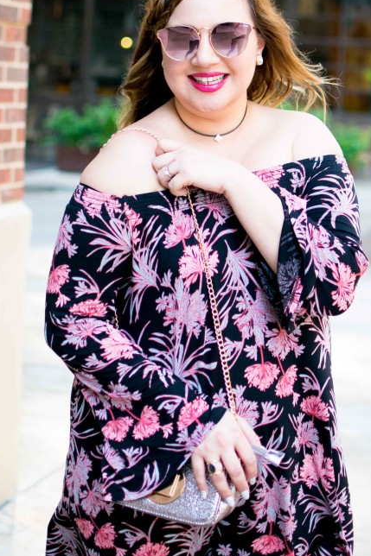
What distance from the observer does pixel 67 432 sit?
5.19 m

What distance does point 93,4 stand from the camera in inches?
866

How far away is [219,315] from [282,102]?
0.61 m

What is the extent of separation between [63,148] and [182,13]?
16625 mm

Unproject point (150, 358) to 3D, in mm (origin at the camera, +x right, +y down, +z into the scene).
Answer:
(-62, 145, 1971)

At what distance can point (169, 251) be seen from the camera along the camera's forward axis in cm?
196

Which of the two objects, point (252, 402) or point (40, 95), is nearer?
point (252, 402)

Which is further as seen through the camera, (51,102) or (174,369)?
(51,102)

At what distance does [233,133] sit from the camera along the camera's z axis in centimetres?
212

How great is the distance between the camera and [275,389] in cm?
203

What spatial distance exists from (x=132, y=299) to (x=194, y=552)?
48 cm

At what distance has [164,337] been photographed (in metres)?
1.98

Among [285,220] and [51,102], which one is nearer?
[285,220]

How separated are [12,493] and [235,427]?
2.62m

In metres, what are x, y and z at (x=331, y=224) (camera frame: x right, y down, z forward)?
(0.27, -0.10, 2.02)

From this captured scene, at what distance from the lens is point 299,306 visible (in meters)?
1.95

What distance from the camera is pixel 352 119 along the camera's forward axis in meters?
20.8

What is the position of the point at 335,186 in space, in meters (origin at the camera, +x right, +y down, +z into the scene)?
(0.29, -0.17, 2.06)

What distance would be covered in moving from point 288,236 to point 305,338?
237mm

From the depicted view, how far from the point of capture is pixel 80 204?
77.5 inches

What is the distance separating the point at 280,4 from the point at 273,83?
20103mm
